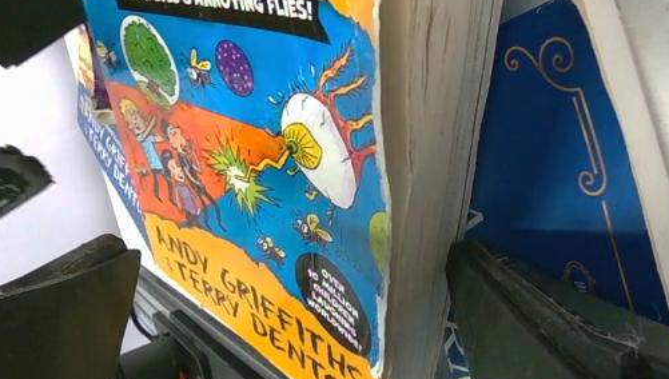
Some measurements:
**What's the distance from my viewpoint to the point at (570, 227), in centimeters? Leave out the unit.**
12.2

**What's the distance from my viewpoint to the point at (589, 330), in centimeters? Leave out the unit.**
8.8

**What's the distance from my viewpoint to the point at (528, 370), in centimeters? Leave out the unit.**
10.4

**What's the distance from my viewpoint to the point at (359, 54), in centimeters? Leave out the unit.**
10.2

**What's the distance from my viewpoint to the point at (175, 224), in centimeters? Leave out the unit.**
20.3

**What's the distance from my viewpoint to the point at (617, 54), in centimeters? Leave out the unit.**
10.7

